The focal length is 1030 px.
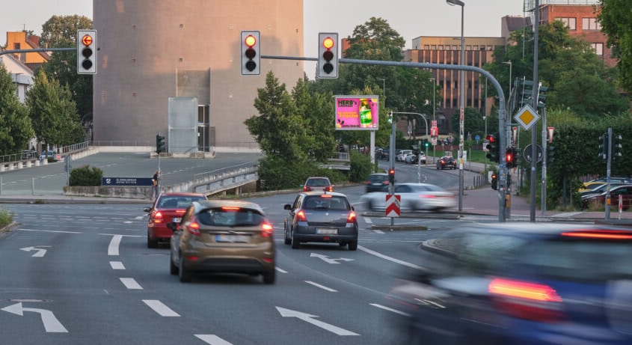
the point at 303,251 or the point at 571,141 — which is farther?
the point at 571,141

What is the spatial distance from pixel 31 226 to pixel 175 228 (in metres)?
21.0

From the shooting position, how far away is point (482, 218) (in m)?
45.5

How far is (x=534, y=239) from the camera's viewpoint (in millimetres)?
7277

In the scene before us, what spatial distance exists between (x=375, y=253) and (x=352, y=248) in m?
0.93

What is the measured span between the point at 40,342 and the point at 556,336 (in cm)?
665

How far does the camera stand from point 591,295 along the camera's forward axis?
6.70m

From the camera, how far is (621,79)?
174ft

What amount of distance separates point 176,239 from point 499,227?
39.3 ft

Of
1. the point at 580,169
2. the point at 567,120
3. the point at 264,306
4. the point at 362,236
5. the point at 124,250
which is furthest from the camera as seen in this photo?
the point at 567,120

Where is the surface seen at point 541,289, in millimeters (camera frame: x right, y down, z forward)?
(1525, 790, 6945)

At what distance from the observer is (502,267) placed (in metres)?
7.40

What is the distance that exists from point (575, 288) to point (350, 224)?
21.5 metres

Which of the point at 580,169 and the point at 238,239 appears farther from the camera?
the point at 580,169

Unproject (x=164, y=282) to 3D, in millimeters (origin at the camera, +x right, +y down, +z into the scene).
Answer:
(-2768, 2014, 18781)

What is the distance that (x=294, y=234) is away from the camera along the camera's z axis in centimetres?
2845

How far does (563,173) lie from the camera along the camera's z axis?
5334cm

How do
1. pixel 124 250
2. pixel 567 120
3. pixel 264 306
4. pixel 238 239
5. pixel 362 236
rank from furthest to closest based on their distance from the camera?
pixel 567 120 → pixel 362 236 → pixel 124 250 → pixel 238 239 → pixel 264 306

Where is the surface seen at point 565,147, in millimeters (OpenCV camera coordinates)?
(12854, -1270, 52750)

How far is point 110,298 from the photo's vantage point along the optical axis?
1609cm

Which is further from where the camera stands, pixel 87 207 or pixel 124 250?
pixel 87 207

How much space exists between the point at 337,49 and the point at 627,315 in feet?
66.5

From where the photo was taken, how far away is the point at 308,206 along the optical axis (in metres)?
28.3
